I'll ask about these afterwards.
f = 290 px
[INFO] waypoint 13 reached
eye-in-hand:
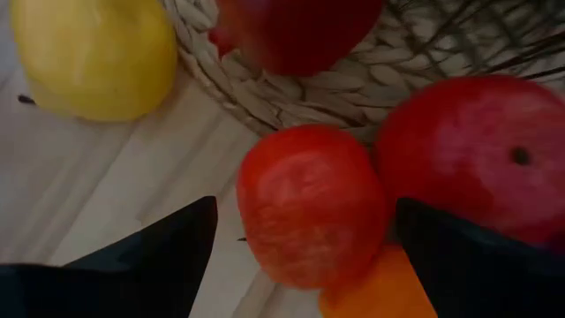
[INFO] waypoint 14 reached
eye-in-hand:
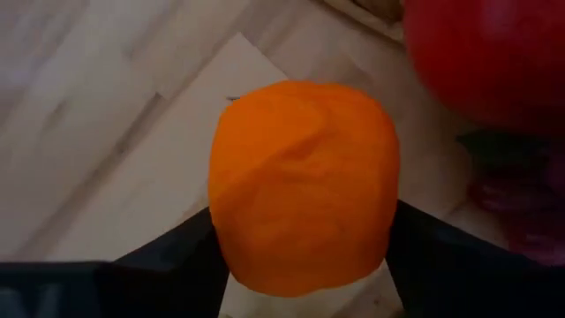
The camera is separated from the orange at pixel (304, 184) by 3.0 inches.
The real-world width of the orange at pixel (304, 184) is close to 2.1 inches.
